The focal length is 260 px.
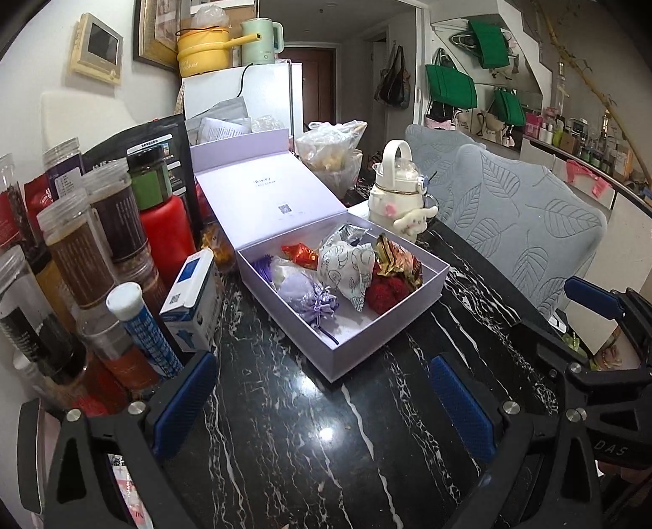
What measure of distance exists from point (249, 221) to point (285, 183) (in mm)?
122

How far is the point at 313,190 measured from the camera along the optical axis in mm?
482

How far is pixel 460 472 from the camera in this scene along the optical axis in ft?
0.53

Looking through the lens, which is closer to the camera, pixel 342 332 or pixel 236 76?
pixel 342 332

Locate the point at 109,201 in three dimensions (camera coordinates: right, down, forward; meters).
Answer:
(-0.214, -0.066, 0.184)

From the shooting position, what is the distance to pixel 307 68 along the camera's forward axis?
3029 mm

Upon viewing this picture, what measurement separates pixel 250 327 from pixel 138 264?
164 millimetres

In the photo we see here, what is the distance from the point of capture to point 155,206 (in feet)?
0.91

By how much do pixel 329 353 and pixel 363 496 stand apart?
144 millimetres

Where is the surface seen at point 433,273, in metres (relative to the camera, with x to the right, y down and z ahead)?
(0.160, 0.013, 0.365)

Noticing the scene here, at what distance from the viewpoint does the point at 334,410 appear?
0.23 meters

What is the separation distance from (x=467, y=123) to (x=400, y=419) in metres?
2.41

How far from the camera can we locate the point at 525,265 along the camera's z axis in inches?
17.13

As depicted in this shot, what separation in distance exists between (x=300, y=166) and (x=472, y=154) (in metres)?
0.44

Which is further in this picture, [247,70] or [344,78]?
[344,78]

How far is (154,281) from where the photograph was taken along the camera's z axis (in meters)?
0.26

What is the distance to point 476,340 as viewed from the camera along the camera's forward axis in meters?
0.30

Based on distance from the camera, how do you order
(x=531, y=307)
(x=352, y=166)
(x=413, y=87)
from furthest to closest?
(x=413, y=87)
(x=352, y=166)
(x=531, y=307)

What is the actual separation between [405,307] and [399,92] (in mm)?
2269

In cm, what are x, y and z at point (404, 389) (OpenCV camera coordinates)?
(8.5, 13.4, 24.8)

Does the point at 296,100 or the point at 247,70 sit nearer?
the point at 247,70

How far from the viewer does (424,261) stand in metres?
0.37

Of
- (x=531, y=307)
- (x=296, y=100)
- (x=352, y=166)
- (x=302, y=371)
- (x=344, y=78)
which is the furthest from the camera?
(x=344, y=78)
